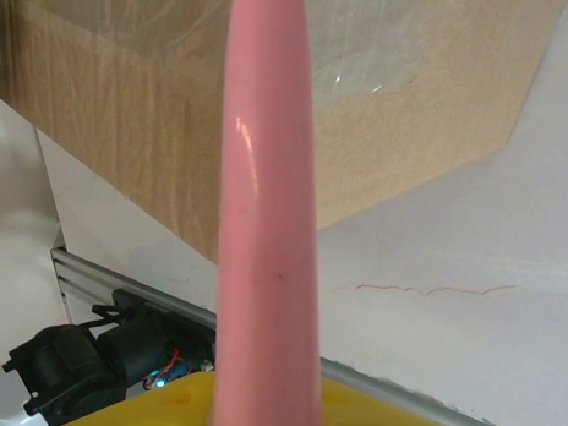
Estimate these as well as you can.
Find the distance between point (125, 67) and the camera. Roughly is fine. About 121 mm from the camera.
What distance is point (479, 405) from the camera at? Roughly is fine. It's roughly 270 mm from the lens.
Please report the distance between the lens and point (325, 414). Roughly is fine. It's roughly 73 mm from the lens.
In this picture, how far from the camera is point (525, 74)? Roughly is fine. 201 mm.
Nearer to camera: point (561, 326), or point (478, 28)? Point (478, 28) is closest.
